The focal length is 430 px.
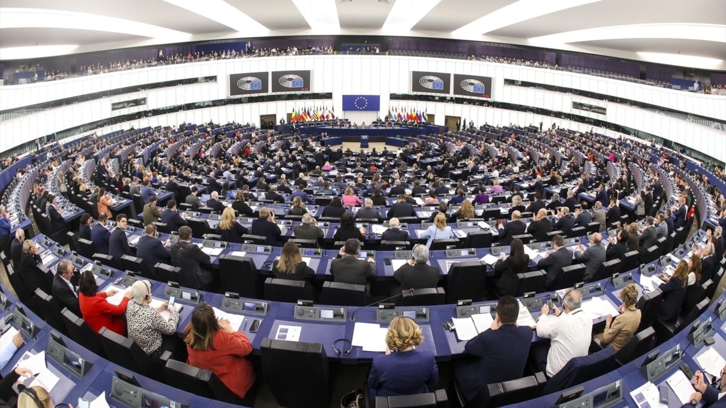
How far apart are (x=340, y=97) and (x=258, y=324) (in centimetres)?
3537

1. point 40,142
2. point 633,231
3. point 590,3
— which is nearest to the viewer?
point 633,231

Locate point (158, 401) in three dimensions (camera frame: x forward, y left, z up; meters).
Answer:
(3.68, 1.73, -1.67)

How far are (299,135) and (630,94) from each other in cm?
2306

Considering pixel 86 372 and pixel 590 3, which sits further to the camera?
pixel 590 3

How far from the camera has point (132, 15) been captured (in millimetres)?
25547

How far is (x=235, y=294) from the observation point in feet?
18.2

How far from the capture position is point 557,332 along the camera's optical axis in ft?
15.1

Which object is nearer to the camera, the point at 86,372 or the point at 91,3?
the point at 86,372

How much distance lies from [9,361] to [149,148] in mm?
19260

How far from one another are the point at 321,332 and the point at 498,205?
791 cm

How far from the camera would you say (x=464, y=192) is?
43.7 feet

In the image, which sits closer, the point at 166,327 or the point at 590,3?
the point at 166,327

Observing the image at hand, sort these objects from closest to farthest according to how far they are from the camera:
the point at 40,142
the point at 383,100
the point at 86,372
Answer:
1. the point at 86,372
2. the point at 40,142
3. the point at 383,100

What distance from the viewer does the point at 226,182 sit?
13578 millimetres

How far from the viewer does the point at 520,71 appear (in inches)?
1398

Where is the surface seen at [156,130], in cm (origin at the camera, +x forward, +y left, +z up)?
(2853, 1357, 481)

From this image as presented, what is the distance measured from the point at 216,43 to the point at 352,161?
23.8 m

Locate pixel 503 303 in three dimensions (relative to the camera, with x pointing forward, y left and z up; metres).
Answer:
(4.16, -1.34, -0.96)

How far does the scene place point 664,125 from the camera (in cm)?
2803

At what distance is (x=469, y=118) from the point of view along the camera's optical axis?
38.0 meters

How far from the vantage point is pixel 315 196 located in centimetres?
1266

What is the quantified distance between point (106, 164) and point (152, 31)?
22.2 m
